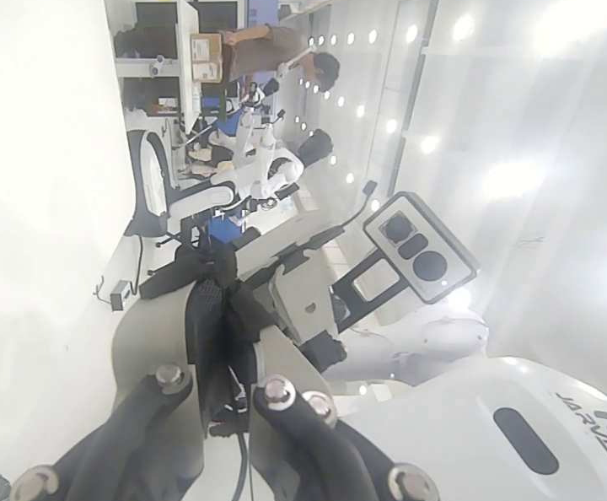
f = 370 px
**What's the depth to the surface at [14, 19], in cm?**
Approximately 33.9 cm

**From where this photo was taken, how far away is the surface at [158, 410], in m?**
Approximately 0.081 m

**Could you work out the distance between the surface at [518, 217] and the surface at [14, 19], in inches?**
Approximately 212.5 in

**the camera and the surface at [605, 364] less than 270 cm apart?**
No

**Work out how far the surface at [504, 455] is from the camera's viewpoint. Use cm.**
Approximately 37.4 cm

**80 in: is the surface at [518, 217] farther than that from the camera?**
Yes

